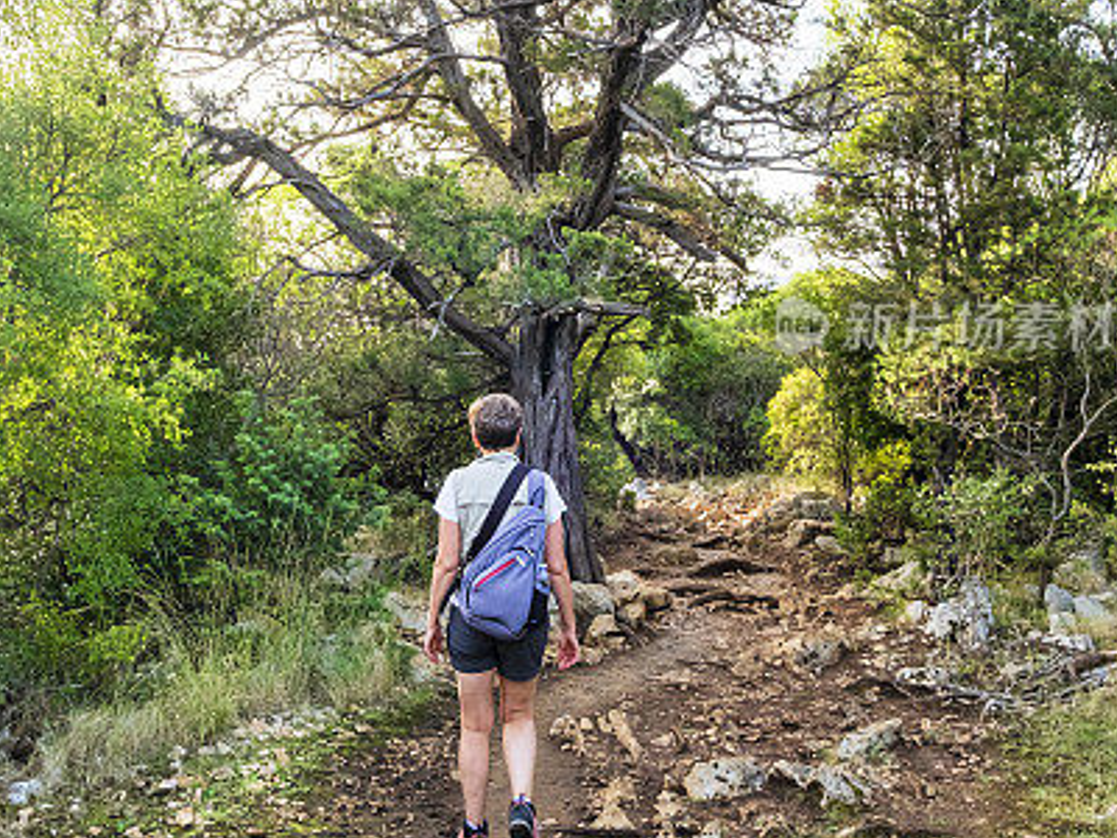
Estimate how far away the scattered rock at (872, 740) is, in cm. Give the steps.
Opposite edges: (836, 754), (901, 729)
Real size ≈ 38.3 cm
Size in pixels = √((901 - 836)² + (754 - 729)²) = 70 px
Focal length ≈ 1110 px
Depth = focal length × real size / size in pixels = 1110 × 38.3 / 70 = 607.3 cm
